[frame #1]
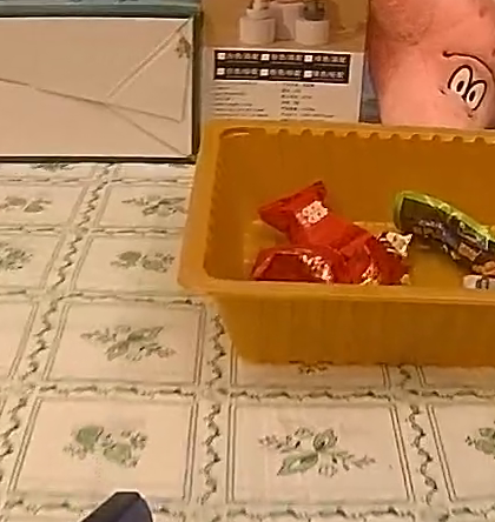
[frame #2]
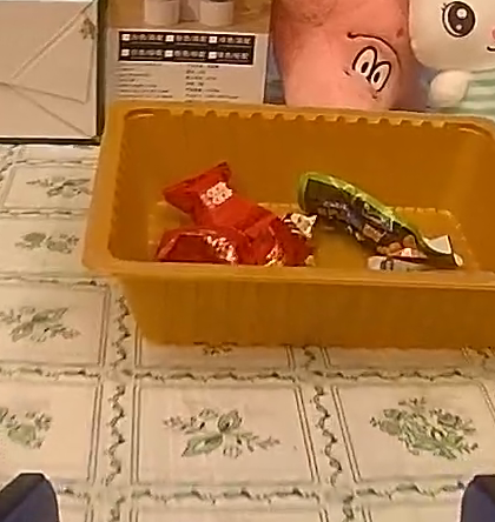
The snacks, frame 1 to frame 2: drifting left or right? Left
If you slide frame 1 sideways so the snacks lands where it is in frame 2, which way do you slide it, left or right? Left
